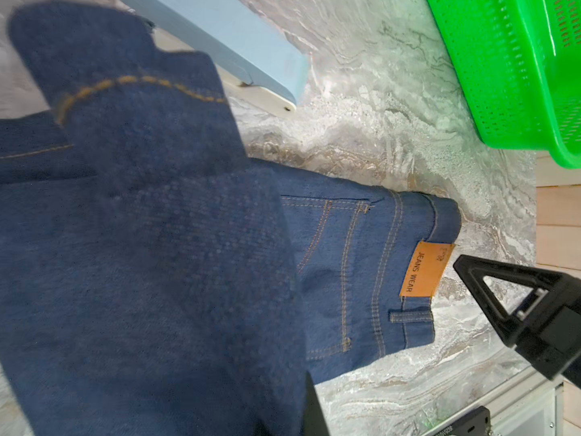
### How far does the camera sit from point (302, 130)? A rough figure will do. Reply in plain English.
Its depth is about 28 centimetres.

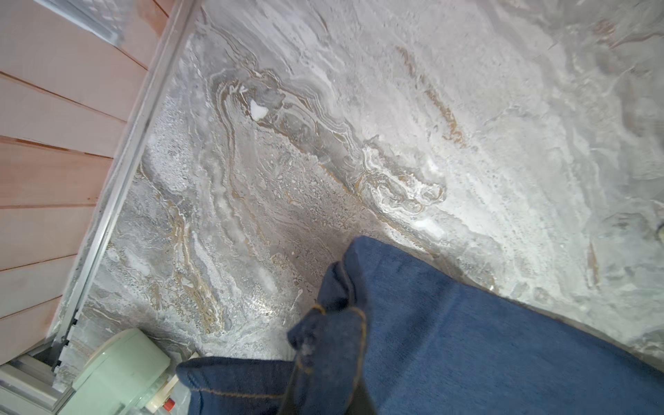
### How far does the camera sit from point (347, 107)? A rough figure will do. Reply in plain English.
Its depth is about 25 centimetres.

